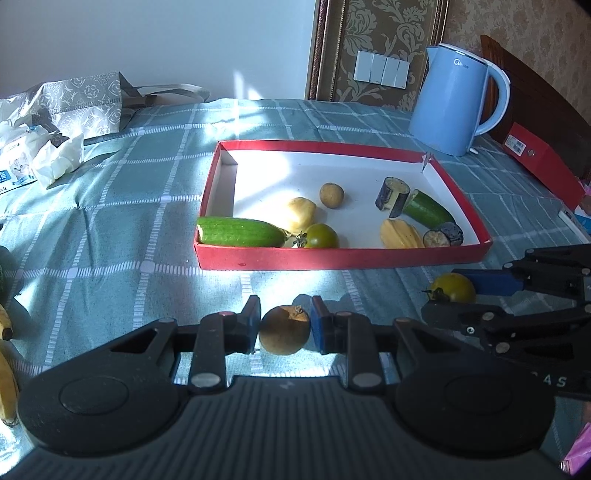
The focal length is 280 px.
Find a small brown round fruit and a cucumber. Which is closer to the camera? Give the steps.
Small brown round fruit: at (331, 192), depth ≈ 29.3 cm
Cucumber: at (216, 230), depth ≈ 22.1 cm
Comparison: 22.1 < 29.3
Closer to the camera: cucumber
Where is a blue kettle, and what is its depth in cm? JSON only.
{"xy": [450, 102], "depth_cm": 44.2}
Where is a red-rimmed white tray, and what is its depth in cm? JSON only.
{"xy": [253, 175], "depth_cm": 34.2}
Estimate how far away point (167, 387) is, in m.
0.054
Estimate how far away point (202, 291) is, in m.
0.218
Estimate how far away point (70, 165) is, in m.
0.319
